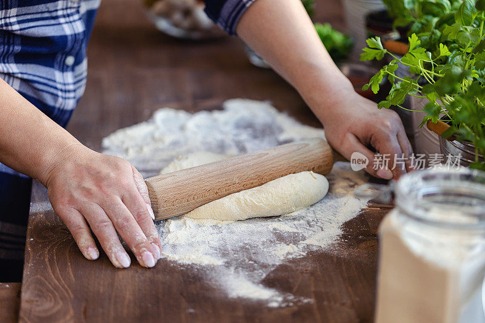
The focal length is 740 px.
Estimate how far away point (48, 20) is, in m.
0.984
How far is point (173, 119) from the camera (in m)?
1.135
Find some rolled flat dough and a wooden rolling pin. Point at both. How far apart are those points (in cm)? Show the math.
Rolled flat dough: at (257, 196), depth ~ 87.0 cm
Wooden rolling pin: at (236, 176), depth ~ 89.1 cm
Difference across the image ~ 3.4 cm
Depth difference = 89.1 - 87.0 = 2.1 cm
Straight-line distance = sqrt(difference across the image**2 + depth difference**2) = sqrt(3.4**2 + 2.1**2) = 4.0 cm
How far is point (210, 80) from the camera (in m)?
1.294
